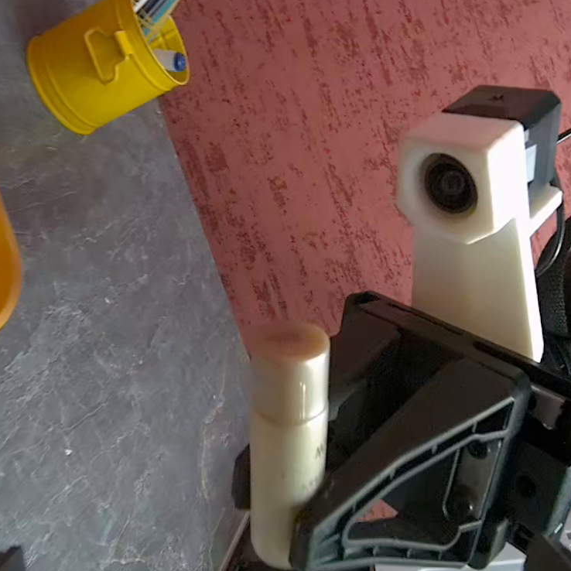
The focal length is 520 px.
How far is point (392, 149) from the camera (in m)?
0.728
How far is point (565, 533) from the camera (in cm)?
44.6
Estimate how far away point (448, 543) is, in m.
0.169
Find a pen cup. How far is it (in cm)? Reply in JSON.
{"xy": [97, 74], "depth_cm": 45.5}
